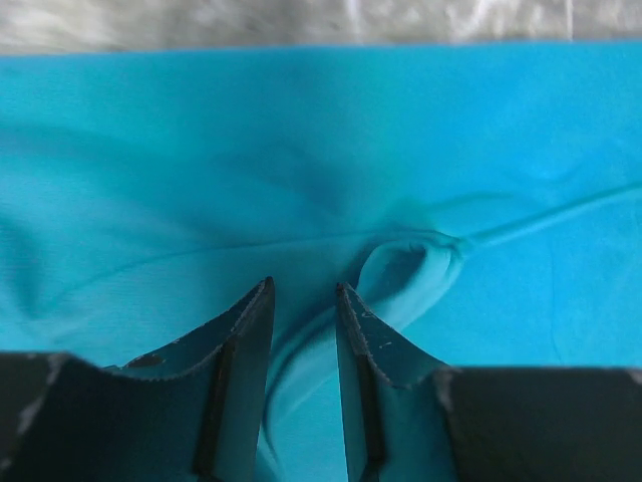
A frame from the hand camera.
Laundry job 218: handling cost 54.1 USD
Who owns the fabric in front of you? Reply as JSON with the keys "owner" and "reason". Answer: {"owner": null, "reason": "The photo doesn't show who the fabric belongs to, so I can't tell."}
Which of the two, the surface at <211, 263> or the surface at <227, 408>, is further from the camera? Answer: The surface at <211, 263>.
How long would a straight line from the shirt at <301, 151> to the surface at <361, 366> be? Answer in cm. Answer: 9.6 centimetres.
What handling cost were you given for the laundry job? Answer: 54.1 USD
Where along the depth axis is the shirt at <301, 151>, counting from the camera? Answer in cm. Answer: 15.0 centimetres.
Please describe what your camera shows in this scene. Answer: A large piece of turquoise-blue fabric with visible seam-like lines covers most of the view, with a raised fold near my gripper. A mottled grey surface shows along the top edge, and the two dark fingers of my gripper reach in from the bottom.
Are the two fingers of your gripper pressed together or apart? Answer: Apart, with a gap between them
